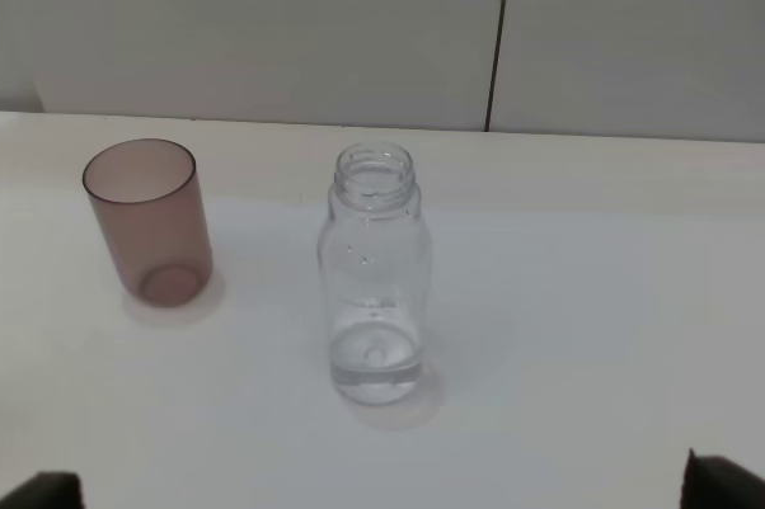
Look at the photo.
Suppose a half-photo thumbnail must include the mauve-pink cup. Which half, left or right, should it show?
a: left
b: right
a
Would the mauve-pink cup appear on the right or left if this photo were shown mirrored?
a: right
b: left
a
